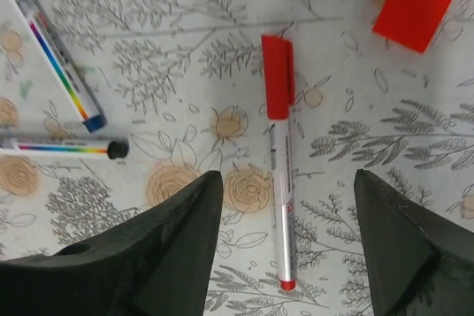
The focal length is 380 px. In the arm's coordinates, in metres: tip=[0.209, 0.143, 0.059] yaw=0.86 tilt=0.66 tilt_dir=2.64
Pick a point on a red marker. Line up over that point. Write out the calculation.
Red marker: at (277, 48)
Where the gripper would land: (305, 142)
Offset right in the picture ≈ -0.013 m
Offset up in the picture ≈ 0.048 m
Picture right, in the arm's axes = (cos(yaw), sin(yaw)) = (cos(0.86), sin(0.86)) = (0.652, 0.758)
Picture up, in the arm's axes = (-sin(yaw), cos(yaw)) = (-0.758, 0.652)
Move = offset right · picture right + offset up · picture up = -0.013 · (0.652, 0.758) + 0.048 · (-0.758, 0.652) = (-0.045, 0.021) m
Target = tip + move = (0.209, 0.143) + (-0.045, 0.021) = (0.164, 0.164) m
Distance to move = √((-0.045)² + 0.021²) = 0.050 m
Lined up to begin with (within 0.02 m)? 0.050 ≥ 0.02, so no
